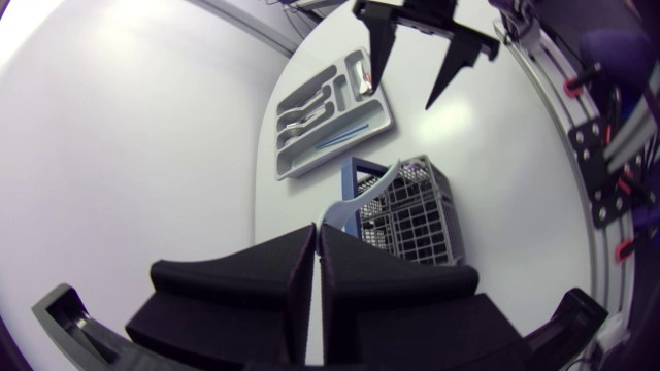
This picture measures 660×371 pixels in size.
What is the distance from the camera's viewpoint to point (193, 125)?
742 millimetres

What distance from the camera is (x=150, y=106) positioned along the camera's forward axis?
62.4 centimetres

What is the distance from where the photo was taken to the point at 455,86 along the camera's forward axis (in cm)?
39.9

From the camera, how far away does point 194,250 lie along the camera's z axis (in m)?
0.607

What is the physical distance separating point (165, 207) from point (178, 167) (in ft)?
0.465

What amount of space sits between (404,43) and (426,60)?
3.75 inches

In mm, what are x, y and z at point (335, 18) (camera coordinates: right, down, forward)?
(60, -586, 778)

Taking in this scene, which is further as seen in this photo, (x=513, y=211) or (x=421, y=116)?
(x=421, y=116)

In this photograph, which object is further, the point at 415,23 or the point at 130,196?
the point at 130,196

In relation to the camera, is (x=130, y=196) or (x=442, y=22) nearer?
(x=442, y=22)

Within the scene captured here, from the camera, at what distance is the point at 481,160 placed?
336 mm

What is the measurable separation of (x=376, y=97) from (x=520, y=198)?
1.192 ft

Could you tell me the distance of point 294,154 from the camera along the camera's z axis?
0.682 metres

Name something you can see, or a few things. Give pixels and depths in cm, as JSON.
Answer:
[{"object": "basket", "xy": [414, 210], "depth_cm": 29.1}]

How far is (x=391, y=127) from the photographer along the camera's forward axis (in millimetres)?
491

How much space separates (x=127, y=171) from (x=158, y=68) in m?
0.422

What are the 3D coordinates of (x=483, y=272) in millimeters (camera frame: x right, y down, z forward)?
(263, 169, 283)

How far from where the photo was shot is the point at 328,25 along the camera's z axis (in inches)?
31.49
